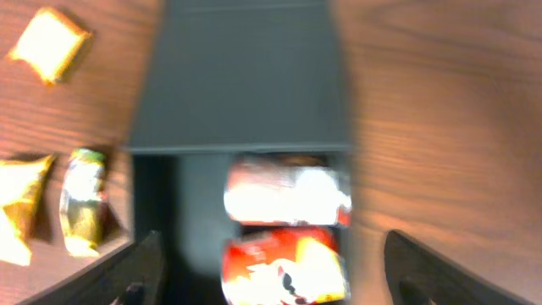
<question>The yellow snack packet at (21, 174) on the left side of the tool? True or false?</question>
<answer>true</answer>
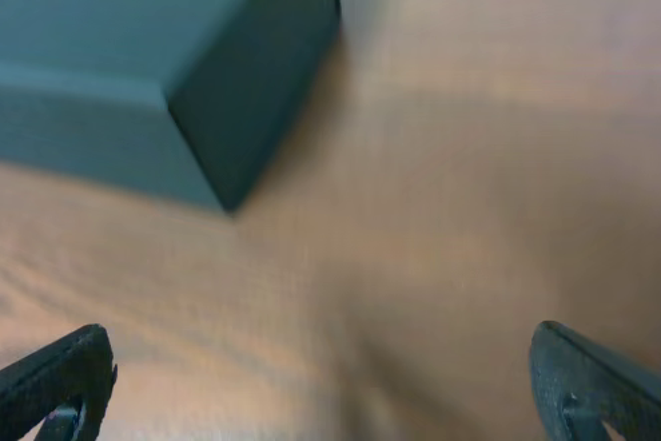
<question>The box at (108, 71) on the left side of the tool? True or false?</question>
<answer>true</answer>
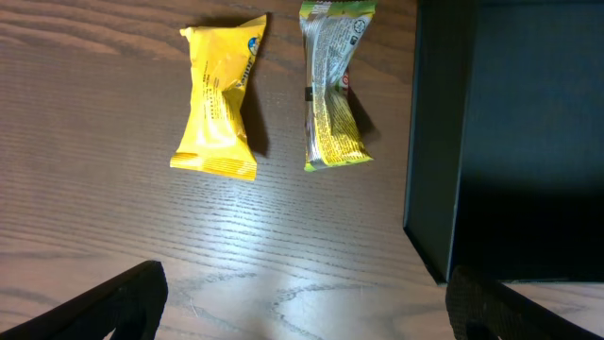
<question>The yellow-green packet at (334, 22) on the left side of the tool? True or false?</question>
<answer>false</answer>
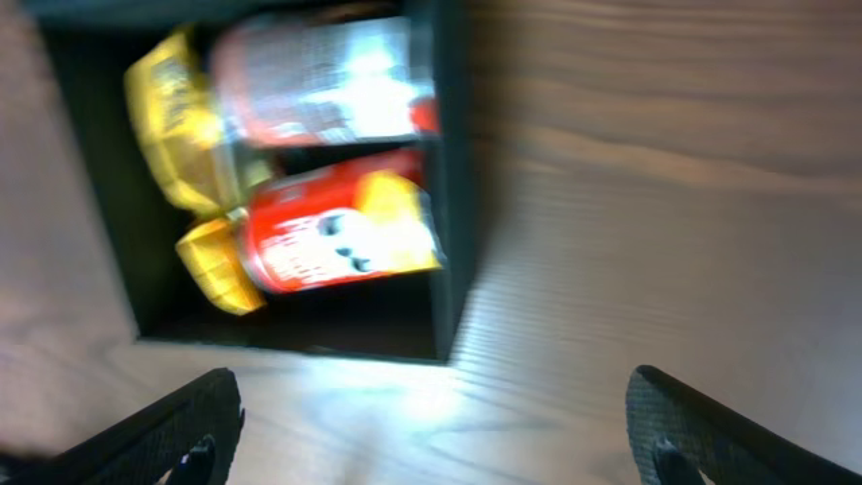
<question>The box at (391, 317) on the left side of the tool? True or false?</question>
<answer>true</answer>
